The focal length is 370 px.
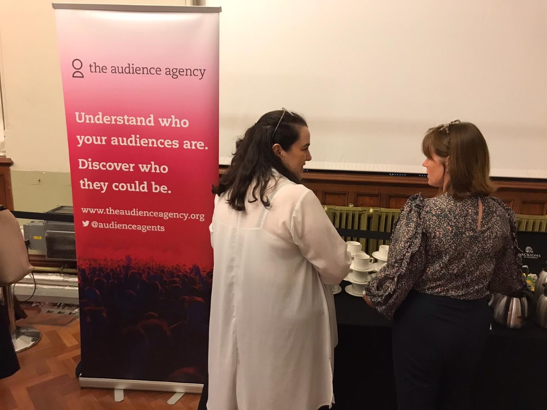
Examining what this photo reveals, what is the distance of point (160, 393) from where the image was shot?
6.69 ft

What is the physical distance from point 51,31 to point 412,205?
2900 millimetres

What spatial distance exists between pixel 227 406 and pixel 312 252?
67cm

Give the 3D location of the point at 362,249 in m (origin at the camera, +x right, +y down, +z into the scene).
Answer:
(0.67, 0.33, 2.78)

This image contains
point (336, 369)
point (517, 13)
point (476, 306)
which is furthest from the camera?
point (517, 13)

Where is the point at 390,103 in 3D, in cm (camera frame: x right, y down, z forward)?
(84, -73, 267)

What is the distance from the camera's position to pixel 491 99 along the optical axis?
2.62 meters

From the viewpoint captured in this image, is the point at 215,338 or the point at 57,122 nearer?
the point at 215,338

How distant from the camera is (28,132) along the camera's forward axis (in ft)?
9.58

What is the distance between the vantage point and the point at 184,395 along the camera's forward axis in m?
2.02

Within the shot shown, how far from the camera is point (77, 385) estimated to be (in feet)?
6.89

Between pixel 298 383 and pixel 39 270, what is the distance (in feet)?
9.00

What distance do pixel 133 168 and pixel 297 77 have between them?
1.44 m

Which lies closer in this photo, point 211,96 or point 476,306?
point 476,306

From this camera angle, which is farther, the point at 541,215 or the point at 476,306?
the point at 541,215

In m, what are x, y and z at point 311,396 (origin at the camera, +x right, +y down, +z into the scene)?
(0.13, 0.67, 1.29)

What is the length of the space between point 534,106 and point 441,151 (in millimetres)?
2078

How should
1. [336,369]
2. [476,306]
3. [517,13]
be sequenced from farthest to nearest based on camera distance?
[517,13], [336,369], [476,306]

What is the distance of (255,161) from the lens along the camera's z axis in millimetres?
1165

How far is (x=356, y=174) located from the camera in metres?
2.77

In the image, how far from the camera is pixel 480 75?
259cm

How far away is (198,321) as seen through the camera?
6.27 ft

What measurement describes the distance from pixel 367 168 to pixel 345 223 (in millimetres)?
433
